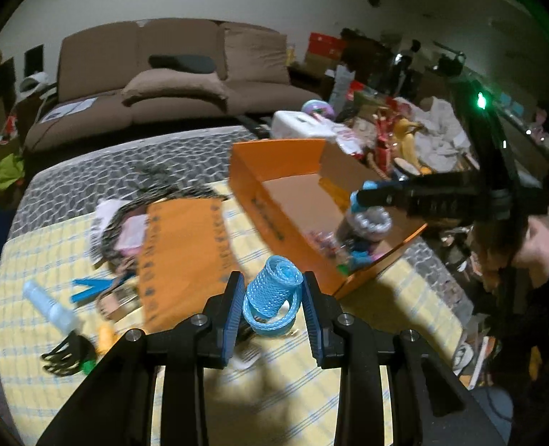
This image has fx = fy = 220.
1. Which has the larger depth value, point x=211, y=279 or point x=106, y=125?
point x=106, y=125
2. Measure point x=421, y=62 to point x=298, y=100, straight line. [m]
2.7 meters
3. What's the distance from my viewpoint to point x=298, y=100? [m]
1.3 meters
4. Which one is farther, camera-wise: point x=334, y=308 or point x=309, y=91?
point x=309, y=91
5. Point x=236, y=47 closer than point x=421, y=62?
yep
6. how far away is point x=236, y=47 from point x=334, y=308
[m]
1.8 meters
7. how far is it point x=106, y=125 to point x=211, y=279
[m]
1.0 meters
